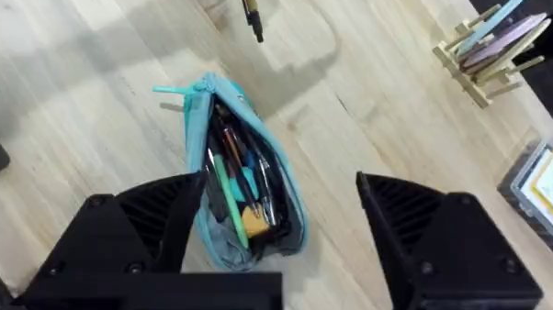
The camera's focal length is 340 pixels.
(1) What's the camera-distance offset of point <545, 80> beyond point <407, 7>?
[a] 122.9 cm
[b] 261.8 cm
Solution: [a] 122.9 cm
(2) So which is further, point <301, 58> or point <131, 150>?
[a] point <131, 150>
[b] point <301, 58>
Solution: [b] point <301, 58>
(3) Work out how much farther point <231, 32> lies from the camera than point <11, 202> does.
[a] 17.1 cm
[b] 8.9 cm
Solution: [b] 8.9 cm
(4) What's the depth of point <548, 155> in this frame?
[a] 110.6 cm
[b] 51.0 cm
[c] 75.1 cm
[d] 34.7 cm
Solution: [b] 51.0 cm
